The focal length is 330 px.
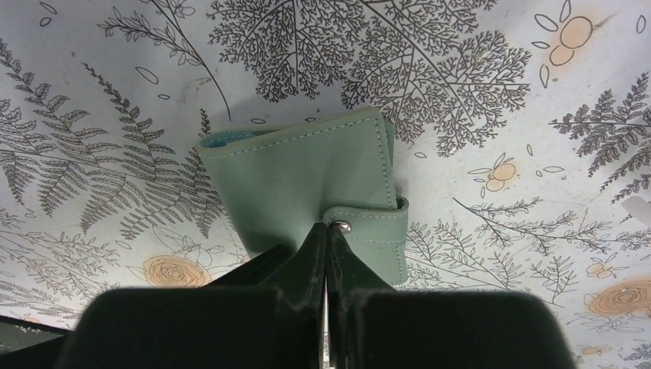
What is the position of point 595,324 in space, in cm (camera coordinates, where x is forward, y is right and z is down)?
(23.6, 19.2, 9.8)

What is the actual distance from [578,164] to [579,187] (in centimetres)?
1.5

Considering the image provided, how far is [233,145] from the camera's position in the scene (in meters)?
0.13

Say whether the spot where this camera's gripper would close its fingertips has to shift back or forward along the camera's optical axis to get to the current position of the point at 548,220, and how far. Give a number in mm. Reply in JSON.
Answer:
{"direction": "forward", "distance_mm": 21}

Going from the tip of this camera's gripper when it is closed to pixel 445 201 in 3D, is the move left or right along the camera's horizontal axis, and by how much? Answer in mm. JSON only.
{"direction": "right", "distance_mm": 58}

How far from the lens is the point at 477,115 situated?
0.434 feet

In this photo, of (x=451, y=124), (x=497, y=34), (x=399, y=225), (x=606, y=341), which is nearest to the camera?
(x=497, y=34)

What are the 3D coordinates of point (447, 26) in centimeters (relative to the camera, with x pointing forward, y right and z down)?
(11.1, 4.0, -5.5)

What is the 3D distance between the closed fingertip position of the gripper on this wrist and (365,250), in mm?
31

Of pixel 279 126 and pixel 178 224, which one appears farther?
pixel 178 224

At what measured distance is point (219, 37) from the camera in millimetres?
114

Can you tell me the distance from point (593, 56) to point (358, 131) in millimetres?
87

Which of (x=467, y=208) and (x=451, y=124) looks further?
(x=467, y=208)

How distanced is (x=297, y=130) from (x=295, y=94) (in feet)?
0.04

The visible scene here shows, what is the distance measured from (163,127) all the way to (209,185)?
1.33 inches

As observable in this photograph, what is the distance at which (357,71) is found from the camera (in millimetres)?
122

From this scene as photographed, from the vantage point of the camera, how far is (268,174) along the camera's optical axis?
0.14 meters

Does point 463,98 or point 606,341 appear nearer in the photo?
point 463,98

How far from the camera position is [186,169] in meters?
0.15

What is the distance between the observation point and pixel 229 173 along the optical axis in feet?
0.46

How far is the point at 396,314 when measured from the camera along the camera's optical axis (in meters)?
0.03

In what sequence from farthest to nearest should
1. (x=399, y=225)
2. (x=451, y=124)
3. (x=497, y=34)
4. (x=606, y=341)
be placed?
(x=606, y=341)
(x=399, y=225)
(x=451, y=124)
(x=497, y=34)

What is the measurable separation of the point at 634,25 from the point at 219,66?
14.3 centimetres

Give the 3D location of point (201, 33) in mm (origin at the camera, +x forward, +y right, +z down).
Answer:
(114, -44, -53)

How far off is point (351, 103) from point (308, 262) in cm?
6.6

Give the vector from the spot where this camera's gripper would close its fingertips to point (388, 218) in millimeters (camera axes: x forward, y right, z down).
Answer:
(5, 28, -4)

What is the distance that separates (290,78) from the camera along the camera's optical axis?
0.12 metres
